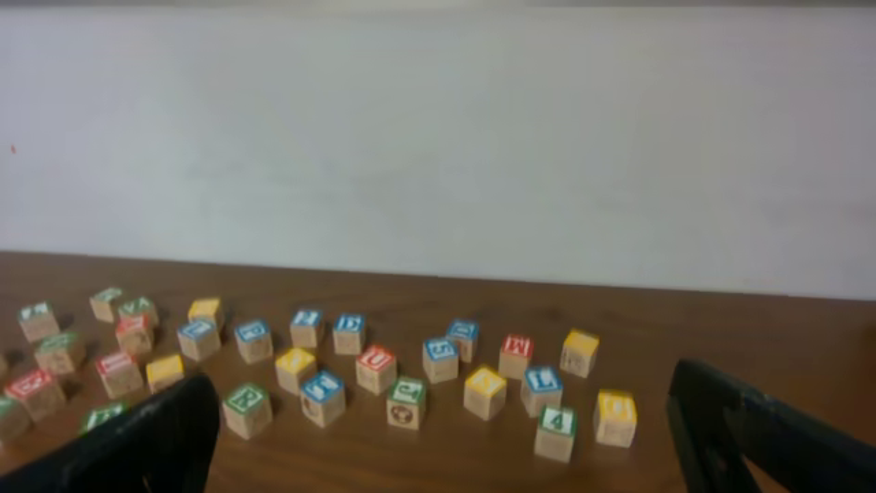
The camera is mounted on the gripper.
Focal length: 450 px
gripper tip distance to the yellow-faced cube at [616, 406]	0.359 metres
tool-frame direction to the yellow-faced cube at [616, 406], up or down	down
